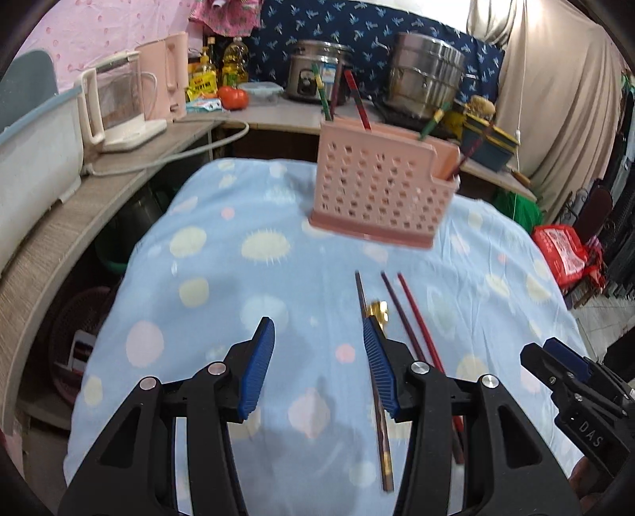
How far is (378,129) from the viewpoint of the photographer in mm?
287

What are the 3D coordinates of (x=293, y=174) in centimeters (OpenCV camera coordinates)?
(-4.2, -14.1, 39.7)

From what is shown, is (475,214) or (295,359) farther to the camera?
(475,214)

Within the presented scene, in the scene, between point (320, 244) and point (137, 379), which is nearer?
point (137, 379)

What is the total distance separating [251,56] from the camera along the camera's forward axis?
2.824 feet

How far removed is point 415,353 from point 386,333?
0.126ft

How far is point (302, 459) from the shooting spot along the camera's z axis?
0.146m

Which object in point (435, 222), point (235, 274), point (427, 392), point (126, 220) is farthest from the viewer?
point (126, 220)

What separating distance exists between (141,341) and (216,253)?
139mm

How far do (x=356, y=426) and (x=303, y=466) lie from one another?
0.059m

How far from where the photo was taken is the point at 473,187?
75.4cm

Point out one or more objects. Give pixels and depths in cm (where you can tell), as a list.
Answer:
- red chopstick (414, 309): 25.9 cm
- dark brown chopstick (373, 397)
- pink perforated utensil holder (373, 191): 29.0 cm
- dark purple chopstick (391, 294): 27.3 cm
- gold spoon (377, 310)
- tomato (233, 97): 61.4 cm

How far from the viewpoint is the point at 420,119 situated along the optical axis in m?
0.711

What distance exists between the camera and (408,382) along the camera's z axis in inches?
2.79

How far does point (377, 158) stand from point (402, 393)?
0.252m

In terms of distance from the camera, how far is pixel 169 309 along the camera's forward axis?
0.219 metres

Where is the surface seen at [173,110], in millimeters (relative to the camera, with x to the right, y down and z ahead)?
(-372, -377, 463)

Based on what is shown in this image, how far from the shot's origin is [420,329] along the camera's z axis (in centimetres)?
24.3
